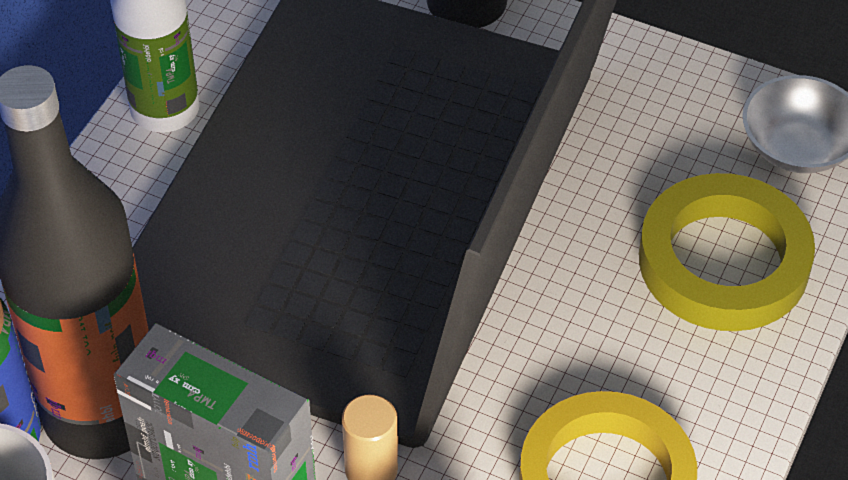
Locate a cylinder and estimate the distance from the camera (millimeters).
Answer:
(370, 439), 1146 millimeters

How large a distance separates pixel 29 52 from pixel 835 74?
1.28m

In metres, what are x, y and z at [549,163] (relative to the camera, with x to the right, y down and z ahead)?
(0.086, -0.052, 1.333)

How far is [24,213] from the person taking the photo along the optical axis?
3.421 ft

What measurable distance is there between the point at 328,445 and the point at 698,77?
402mm

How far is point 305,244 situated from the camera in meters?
1.29

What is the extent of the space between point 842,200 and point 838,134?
53mm

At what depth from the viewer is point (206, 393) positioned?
40.32 inches

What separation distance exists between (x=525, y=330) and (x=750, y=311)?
0.476ft

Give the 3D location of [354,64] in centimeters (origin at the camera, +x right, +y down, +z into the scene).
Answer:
(-5.0, -12.6, 139.4)

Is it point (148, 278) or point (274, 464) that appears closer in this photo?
point (274, 464)

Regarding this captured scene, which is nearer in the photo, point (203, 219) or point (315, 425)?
point (315, 425)

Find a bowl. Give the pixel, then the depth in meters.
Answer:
(798, 123), 1.371 meters

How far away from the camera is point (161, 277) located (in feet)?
4.19

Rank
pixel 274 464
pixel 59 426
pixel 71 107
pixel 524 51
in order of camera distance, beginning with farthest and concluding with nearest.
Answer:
pixel 71 107 → pixel 524 51 → pixel 59 426 → pixel 274 464

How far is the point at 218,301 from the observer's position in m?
1.27

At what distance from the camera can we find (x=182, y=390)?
1.02 metres

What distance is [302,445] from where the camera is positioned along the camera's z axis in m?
1.04

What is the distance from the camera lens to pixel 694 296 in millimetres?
1255
